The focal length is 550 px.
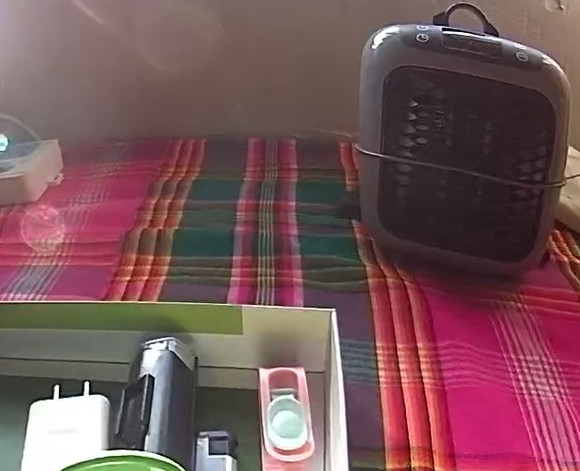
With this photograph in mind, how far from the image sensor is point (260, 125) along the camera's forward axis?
489mm

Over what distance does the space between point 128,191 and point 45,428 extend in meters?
0.248

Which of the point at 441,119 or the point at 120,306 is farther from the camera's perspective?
the point at 441,119

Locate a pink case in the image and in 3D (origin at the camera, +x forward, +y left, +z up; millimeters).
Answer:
[285,426], at (183, 0, -65)

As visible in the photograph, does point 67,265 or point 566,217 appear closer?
point 67,265

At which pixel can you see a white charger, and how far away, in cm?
(64, 431), 17.6 cm

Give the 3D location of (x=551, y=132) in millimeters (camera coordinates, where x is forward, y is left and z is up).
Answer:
(267, -141, 61)

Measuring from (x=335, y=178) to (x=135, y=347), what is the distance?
0.789 ft

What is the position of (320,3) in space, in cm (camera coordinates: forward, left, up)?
(43.4, -3.8, 19.5)

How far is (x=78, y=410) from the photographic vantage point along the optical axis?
7.31 inches

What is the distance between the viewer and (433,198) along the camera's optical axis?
0.983 feet

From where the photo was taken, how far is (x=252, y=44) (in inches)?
17.85

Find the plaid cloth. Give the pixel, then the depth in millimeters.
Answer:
(524, 409), 230 millimeters

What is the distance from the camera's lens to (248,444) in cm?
20.1

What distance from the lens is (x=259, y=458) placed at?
7.72 inches

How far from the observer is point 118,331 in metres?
0.225

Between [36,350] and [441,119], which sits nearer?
[36,350]

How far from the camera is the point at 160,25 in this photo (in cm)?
44.6

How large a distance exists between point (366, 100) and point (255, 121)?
20.2 centimetres

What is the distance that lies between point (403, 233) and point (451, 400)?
109 mm
